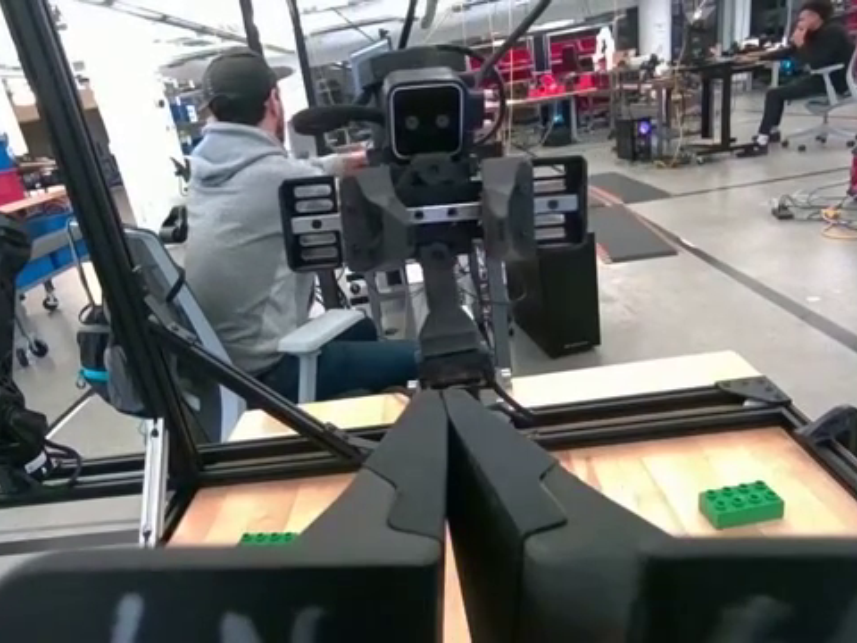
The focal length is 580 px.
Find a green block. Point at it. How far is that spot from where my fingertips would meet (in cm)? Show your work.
Where the fingertips would meet: at (448, 414), depth ≈ 10.9 cm
Green block: at (738, 506), depth ≈ 53.3 cm
Ahead = object depth - fingertip depth = 53.3 - 10.9 = 42.4 cm
Right of the fingertips ≈ 31.2 cm
Down from the fingertips ≈ 15.9 cm
Total distance = √(ahead² + right² + down²) = √(42.4² + 31.2² + 15.9²) = 55.0 cm
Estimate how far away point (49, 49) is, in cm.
57.0
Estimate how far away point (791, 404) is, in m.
0.655
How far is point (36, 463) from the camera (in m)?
0.778
